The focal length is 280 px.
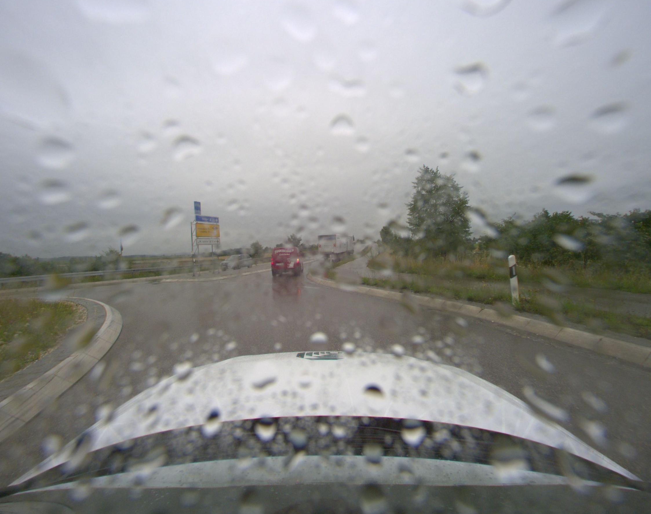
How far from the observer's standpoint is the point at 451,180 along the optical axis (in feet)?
57.6

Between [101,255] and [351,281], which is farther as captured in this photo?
[101,255]

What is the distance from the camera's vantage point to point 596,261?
10.7 m

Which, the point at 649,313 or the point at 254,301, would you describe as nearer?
the point at 649,313

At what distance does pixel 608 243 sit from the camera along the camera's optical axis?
36.0 ft

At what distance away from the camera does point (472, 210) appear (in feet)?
56.0

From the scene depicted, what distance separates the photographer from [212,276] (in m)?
18.8

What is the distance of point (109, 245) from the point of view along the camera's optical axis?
2604 cm

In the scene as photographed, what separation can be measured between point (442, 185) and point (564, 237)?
7072 millimetres

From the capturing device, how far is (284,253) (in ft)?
56.9

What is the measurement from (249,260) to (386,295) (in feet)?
79.8

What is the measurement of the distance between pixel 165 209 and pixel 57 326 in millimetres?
15481

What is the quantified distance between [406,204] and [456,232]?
359 centimetres

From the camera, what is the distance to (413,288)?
847cm

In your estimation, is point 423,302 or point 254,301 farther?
point 254,301

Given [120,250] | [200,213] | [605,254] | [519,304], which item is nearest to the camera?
[519,304]

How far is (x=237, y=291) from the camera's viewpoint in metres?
11.3

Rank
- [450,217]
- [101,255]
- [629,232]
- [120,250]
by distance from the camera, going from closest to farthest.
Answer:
[629,232]
[450,217]
[120,250]
[101,255]

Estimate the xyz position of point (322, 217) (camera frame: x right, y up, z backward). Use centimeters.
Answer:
(-52, 525, -3752)

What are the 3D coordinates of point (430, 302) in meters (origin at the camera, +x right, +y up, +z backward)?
(2.65, -1.13, -7.30)

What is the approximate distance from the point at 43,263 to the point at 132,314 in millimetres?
27907

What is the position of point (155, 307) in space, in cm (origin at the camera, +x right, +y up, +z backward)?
(-492, -144, -802)

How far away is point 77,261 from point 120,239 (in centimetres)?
553
